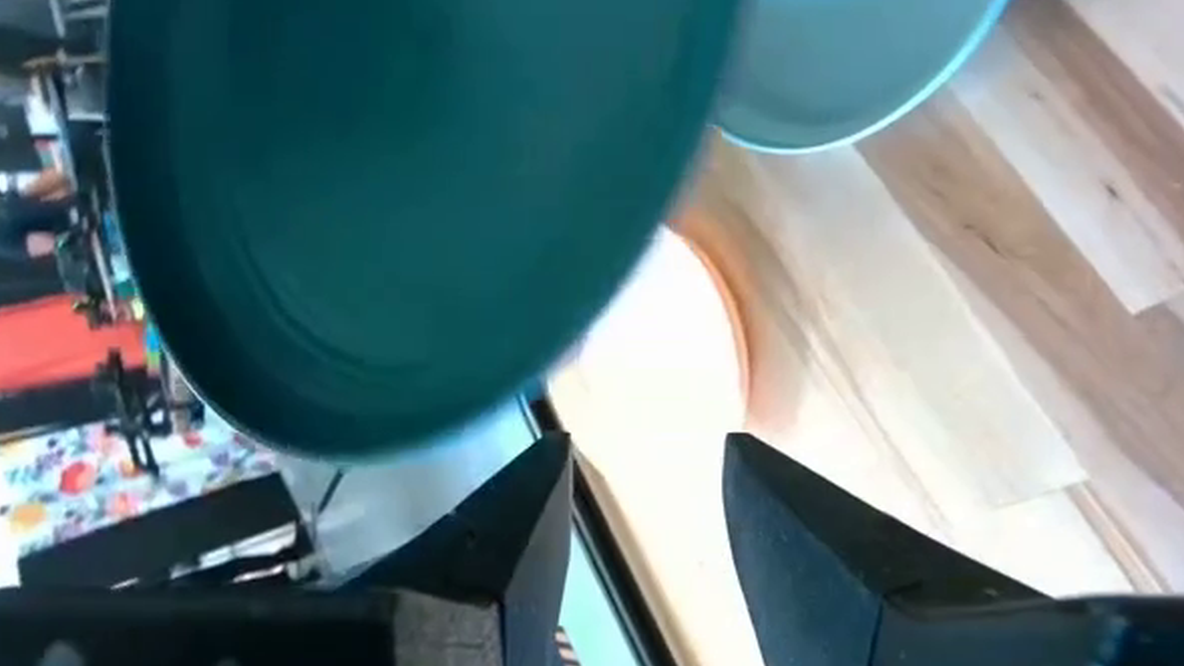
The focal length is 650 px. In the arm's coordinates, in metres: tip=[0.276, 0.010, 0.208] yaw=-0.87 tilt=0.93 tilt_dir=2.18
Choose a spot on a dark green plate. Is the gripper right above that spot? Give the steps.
Dark green plate: at (403, 145)
Spot straight below the gripper: (1106, 303)
Error right in the picture ≈ -0.097 m
Error up in the picture ≈ 0.053 m
Picture right, in the arm's axes = (cos(yaw), sin(yaw)) = (cos(-0.87), sin(-0.87)) = (0.645, -0.764)
Picture up, in the arm's axes = (-sin(yaw), cos(yaw)) = (0.764, 0.645)
Move = error right * picture right + error up * picture up = -0.097 * (0.645, -0.764) + 0.053 * (0.764, 0.645) = (-0.022, 0.108) m
Goal = tip + move = (0.276, 0.010) + (-0.022, 0.108) = (0.254, 0.118) m
Length of the move = sqrt((-0.022)^2 + 0.108^2) = 0.110 m
Lined up (within 0.02 m)? 0.110 >= 0.02, so no
